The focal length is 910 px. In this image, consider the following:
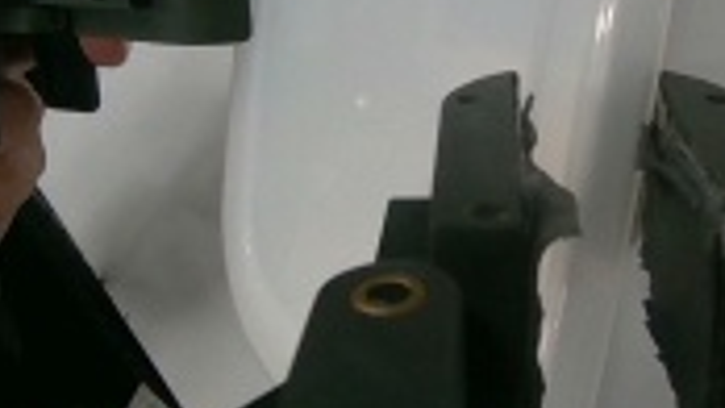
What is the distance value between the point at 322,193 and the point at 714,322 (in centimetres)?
11.1

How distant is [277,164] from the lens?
0.621 feet

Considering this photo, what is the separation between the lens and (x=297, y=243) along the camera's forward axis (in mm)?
184

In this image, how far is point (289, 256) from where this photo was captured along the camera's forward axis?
0.608 ft

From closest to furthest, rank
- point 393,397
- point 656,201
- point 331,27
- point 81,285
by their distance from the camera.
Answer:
point 393,397
point 656,201
point 331,27
point 81,285

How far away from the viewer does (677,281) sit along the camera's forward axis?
0.083m

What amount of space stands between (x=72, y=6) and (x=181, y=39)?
2.5 cm

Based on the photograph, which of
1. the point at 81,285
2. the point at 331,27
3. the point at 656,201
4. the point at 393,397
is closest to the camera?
the point at 393,397

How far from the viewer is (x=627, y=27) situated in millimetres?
92

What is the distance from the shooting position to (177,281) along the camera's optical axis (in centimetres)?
33.9

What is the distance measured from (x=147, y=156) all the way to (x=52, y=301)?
0.083 metres

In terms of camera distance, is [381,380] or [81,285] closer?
[381,380]

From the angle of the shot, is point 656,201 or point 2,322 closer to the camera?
point 656,201

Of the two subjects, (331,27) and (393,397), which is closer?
(393,397)

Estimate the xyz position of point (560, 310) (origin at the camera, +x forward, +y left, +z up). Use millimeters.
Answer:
(97, -21, -11)

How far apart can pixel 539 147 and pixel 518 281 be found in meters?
0.031

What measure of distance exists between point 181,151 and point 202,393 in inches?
4.30

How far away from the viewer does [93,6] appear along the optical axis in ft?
0.636

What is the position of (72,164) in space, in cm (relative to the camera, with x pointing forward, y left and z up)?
(45.1, 13.2, 2.0)

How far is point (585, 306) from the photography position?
3.85 inches

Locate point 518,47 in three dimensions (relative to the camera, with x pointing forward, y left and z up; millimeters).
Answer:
(111, -20, 19)

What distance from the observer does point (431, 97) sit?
0.460ft

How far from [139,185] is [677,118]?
32.6 centimetres
